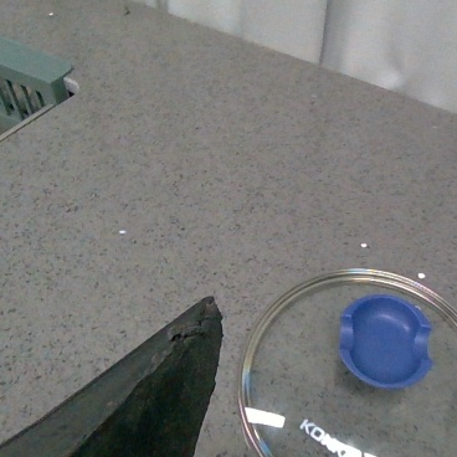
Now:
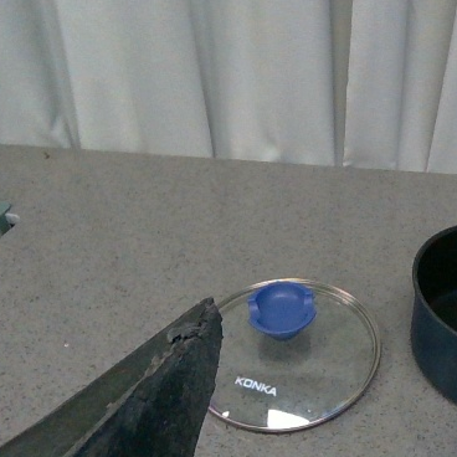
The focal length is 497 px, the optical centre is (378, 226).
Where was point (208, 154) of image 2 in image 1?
[313, 59]
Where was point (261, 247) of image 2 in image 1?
[359, 210]
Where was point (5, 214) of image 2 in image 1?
[64, 78]
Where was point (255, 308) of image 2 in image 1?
[349, 331]
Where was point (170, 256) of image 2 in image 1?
[246, 192]
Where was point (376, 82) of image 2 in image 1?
out of view
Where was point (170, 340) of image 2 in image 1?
on the gripper
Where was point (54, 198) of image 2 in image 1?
[124, 70]
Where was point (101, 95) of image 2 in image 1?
out of view
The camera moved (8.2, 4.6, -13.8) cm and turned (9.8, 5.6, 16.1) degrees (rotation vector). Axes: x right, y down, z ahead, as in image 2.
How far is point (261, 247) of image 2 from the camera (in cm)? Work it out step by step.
Same point in image 1: (359, 210)
Lens distortion: small
Corrected for the turn = (359, 210) rotated by (-9.8, -5.6, -16.1) degrees = (318, 308)
Shift in y = 308 - 247 = 61 px
Pixels from centre = 308 - 226 = 82 px
Depth = (focal length · move down - pixels from centre · move ahead) / shift = (497 · 4.6 - 82 · (-13.8)) / 61 = (2286.2 - (-1131.6)) / 61 = 3417.8 / 61 = 56.0 cm
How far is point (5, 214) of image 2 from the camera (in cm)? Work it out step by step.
Same point in image 1: (64, 78)
Lens distortion: too large to triangulate
Estimated depth ≈ 59.1 cm
